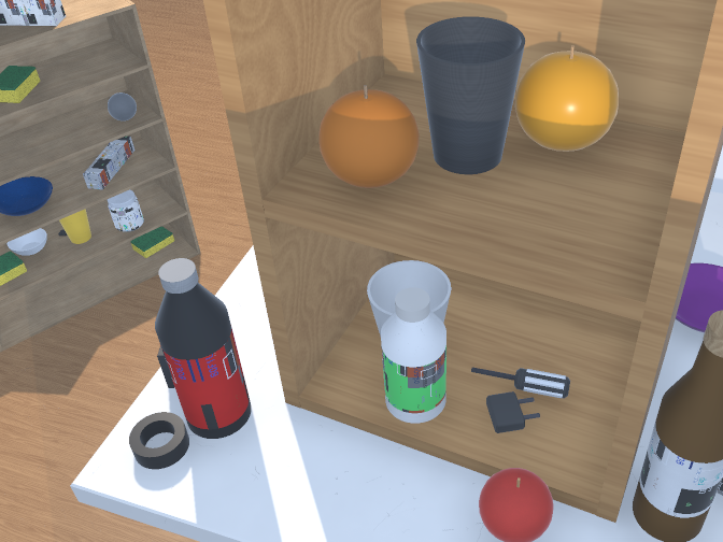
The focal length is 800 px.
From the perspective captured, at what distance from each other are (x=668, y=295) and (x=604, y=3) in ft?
0.85

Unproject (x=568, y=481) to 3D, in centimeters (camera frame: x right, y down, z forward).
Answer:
(18.1, 18.4, 69.2)

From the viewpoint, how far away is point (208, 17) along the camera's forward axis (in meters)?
0.54

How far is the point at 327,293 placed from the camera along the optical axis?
30.79 inches

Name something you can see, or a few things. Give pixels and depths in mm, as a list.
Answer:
- screwdriver (534, 381): 752 mm
- bowl (717, 295): 867 mm

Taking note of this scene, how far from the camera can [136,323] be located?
2.13m

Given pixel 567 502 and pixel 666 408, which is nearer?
pixel 666 408

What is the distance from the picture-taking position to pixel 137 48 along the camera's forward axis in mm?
1938

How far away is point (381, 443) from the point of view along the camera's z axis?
0.76 meters

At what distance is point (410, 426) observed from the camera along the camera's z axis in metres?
0.75

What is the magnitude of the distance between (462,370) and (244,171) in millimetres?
314

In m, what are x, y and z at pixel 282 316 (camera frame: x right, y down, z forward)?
(-0.070, 0.040, 0.713)

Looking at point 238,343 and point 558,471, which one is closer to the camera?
point 558,471

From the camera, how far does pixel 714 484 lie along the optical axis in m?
0.61

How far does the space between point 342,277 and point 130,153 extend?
152.9cm

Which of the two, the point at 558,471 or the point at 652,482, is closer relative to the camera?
the point at 652,482

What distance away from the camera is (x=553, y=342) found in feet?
2.67

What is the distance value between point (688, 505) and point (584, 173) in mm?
276
